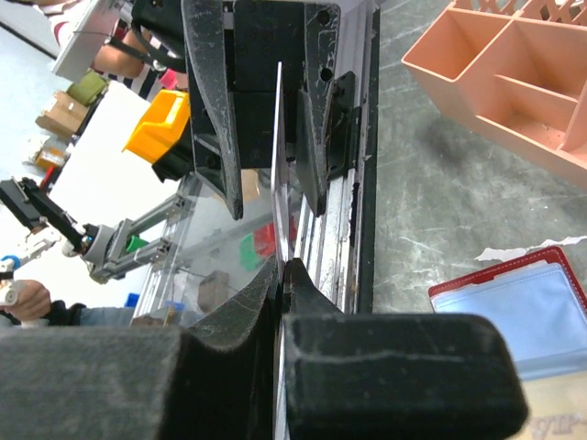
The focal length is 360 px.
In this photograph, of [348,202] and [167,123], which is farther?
[167,123]

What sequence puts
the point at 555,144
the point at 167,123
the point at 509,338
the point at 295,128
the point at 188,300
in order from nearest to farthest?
the point at 295,128 → the point at 509,338 → the point at 555,144 → the point at 188,300 → the point at 167,123

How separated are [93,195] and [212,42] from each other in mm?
2302

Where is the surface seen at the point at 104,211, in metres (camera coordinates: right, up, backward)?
(-1.143, 0.036, -2.086)

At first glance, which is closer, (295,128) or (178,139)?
(295,128)

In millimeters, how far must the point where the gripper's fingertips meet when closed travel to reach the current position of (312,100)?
102

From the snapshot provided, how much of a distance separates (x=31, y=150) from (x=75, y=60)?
2.13m

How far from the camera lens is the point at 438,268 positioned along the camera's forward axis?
1.066 feet

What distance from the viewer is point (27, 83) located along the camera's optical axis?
8.603 feet

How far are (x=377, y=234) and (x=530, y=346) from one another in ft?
0.60

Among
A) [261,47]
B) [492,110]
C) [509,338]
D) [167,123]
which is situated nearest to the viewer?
[261,47]

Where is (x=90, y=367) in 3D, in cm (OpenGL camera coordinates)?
(-1.8, -1.3, -3.1)

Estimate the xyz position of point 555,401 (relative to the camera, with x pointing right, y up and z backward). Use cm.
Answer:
(15.5, -11.3, -21.8)

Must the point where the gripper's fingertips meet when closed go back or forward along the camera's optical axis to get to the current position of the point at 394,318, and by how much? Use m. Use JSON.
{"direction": "back", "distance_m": 0.115}

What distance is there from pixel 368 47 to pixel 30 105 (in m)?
2.95

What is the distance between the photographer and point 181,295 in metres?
0.71

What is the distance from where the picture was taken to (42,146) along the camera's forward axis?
99.81 inches

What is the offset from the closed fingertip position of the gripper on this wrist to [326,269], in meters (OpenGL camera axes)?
(0.033, -0.044, -0.274)

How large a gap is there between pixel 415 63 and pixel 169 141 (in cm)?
61.4

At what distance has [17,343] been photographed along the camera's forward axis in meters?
0.03

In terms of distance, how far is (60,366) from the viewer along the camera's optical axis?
0.103ft

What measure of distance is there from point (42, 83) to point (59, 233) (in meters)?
2.43

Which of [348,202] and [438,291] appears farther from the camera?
[348,202]

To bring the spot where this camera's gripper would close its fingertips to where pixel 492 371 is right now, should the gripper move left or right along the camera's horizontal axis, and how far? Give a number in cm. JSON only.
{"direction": "right", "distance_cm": 2.0}

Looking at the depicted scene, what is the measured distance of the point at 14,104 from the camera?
2553 mm

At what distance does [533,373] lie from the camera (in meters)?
0.23

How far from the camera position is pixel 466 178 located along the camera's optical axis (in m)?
0.35
